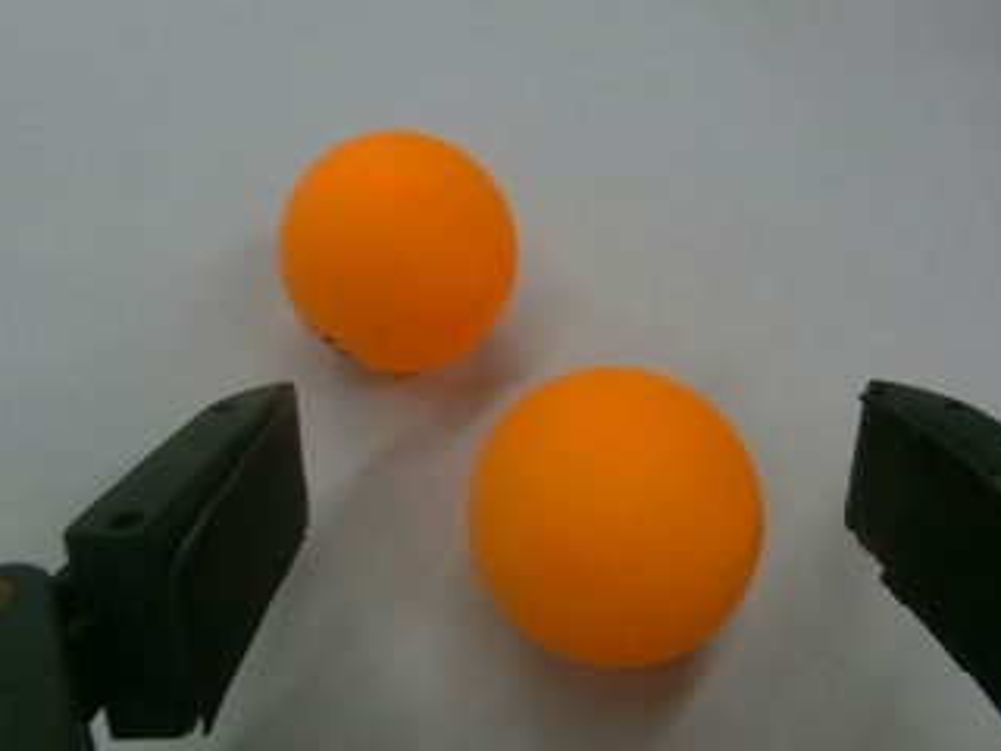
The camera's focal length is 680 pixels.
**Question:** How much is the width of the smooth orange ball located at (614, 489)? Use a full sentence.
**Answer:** The smooth orange ball located at (614, 489) measures 3.7 cm across.

